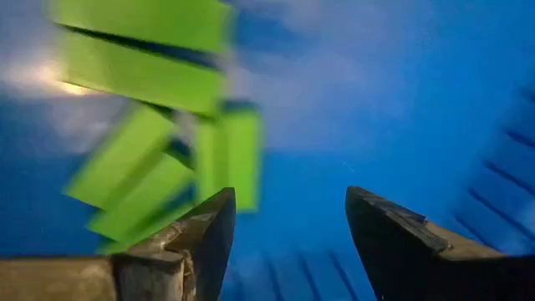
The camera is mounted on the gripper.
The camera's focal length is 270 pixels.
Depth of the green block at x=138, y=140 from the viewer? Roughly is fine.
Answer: 15 centimeters
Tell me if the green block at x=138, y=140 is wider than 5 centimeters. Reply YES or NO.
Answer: NO
